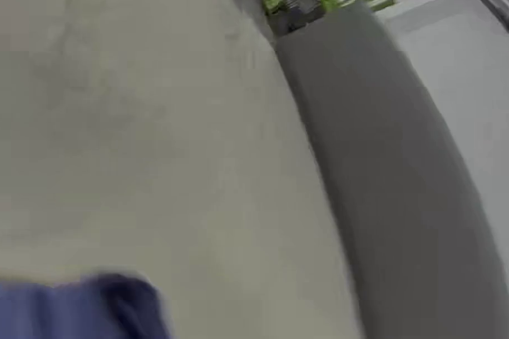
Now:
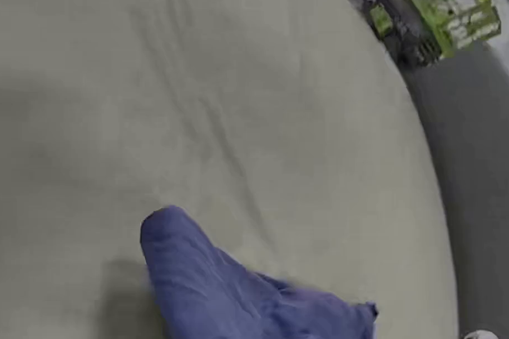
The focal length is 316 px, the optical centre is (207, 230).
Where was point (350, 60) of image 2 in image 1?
[166, 26]
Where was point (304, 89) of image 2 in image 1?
[55, 60]
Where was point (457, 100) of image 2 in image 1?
[326, 61]
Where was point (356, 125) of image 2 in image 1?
[148, 90]
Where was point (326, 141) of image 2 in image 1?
[77, 112]
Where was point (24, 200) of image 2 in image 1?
out of view
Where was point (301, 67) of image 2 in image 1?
[61, 38]
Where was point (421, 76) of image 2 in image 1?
[289, 42]
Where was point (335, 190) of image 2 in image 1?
[81, 165]
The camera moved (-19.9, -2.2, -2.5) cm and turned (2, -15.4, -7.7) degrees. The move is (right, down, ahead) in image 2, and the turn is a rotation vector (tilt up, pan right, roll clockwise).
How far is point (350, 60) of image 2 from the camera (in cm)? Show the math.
Match in image 1: (166, 26)
Lens distortion: too large to triangulate
Depth by eye ≈ 61.6 cm
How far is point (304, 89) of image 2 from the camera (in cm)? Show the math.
Match in image 1: (55, 60)
Lens distortion: too large to triangulate
Depth by eye ≈ 39.6 cm
